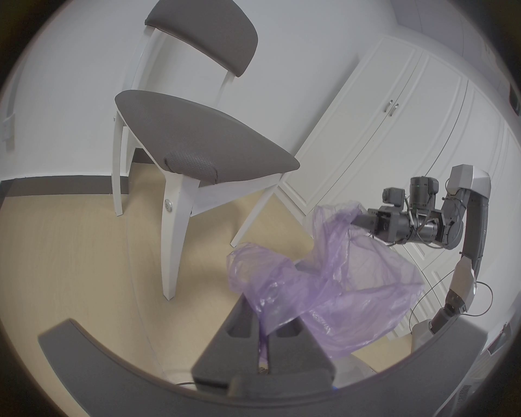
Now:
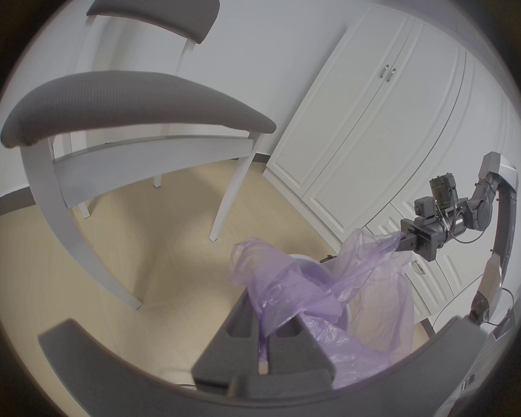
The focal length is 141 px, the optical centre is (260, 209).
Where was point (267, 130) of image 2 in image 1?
[293, 169]
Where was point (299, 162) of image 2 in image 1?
[307, 183]
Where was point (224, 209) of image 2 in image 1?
[249, 221]
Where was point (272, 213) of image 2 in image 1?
[281, 227]
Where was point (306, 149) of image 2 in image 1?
[313, 172]
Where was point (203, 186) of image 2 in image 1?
hidden
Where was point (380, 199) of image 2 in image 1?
hidden
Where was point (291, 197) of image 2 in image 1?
[297, 214]
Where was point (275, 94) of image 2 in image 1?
[289, 119]
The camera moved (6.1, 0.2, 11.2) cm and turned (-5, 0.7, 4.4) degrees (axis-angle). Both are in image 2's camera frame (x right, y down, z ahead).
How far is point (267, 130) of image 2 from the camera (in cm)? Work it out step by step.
Match in image 1: (293, 169)
Lens distortion: too large to triangulate
Estimated depth ≈ 24.4 cm
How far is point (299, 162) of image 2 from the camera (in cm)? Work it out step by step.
Match in image 1: (307, 183)
Lens distortion: small
With the camera's turn undone = (307, 183) rotated by (5, -0.7, -4.4) degrees = (303, 167)
Shift in y = 167 - 162 = 5 px, too small to triangulate
Estimated depth ≈ 89.3 cm
